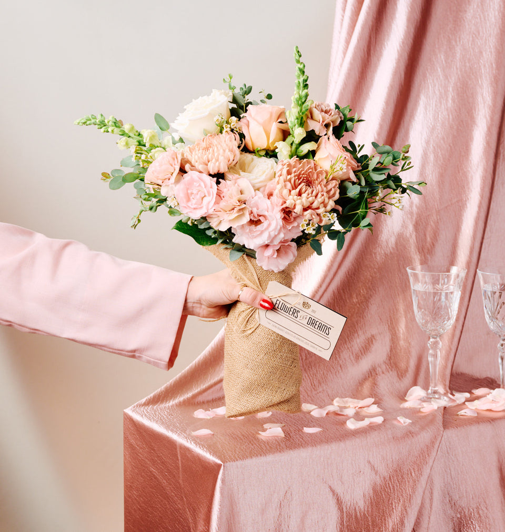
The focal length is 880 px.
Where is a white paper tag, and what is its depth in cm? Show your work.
Position in the image: (302, 320)
Opposite edges: (265, 292), (336, 341)
Size in the image = √((336 - 265)² + (341 - 292)²) = 86 px
Actual size ≈ 11.3 cm
Distance from the camera = focal length · actual size / size in the image = 880 · 11.3 / 86 = 115.6 cm
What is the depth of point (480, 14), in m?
1.456
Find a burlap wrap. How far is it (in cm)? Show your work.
Position in the image: (258, 346)
Opposite edges: (252, 258), (263, 410)
Size in the image = √((263 - 252)² + (410 - 258)²) = 152 px
Actual size ≈ 20.6 cm
Distance from the camera = focal length · actual size / size in the image = 880 · 20.6 / 152 = 119.3 cm
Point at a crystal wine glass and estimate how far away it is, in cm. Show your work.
Position in the image: (435, 311)
Opposite edges: (434, 398), (436, 268)
Size in the image = √((436 - 434)² + (398 - 268)²) = 130 px
Actual size ≈ 19.3 cm
Distance from the camera = focal length · actual size / size in the image = 880 · 19.3 / 130 = 130.6 cm
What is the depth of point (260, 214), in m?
1.077
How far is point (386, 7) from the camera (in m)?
1.505
